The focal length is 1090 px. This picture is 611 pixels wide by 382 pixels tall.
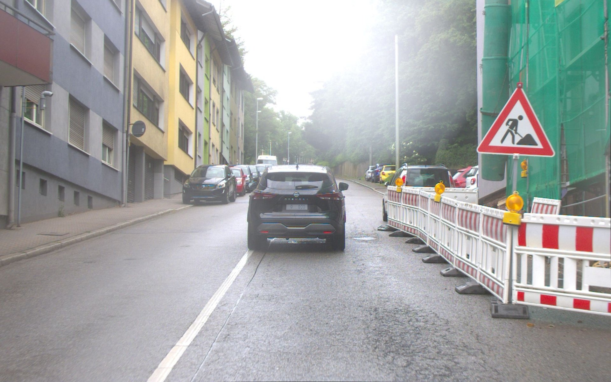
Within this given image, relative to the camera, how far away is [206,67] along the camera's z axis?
201ft

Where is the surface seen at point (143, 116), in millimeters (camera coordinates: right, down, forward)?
(-6054, -2649, 41241)

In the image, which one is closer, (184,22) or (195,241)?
(195,241)

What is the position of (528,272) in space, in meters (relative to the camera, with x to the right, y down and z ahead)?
(3.43, 1.30, 16.62)

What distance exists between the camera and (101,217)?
3008 cm

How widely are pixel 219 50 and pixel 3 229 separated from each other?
1864 inches

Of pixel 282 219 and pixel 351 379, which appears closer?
pixel 351 379

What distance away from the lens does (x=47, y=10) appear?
26.9 meters

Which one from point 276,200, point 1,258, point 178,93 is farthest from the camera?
point 178,93

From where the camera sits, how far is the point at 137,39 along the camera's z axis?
40010mm

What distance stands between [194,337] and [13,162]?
48.9ft

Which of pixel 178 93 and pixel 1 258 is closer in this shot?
pixel 1 258

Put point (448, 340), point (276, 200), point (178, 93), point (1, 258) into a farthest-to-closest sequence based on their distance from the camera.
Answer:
point (178, 93), point (276, 200), point (1, 258), point (448, 340)

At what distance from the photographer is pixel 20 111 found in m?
24.3

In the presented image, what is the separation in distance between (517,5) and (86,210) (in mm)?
14566

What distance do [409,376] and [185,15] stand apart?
46.3 metres

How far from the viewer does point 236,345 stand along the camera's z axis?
983cm

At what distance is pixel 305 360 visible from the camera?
9035mm

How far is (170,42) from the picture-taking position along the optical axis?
4955 centimetres

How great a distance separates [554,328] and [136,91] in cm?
3004

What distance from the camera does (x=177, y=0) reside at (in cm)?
5013

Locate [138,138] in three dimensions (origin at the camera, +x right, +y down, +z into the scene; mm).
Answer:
(-6428, -1893, 42595)

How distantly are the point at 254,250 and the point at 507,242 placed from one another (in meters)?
8.62
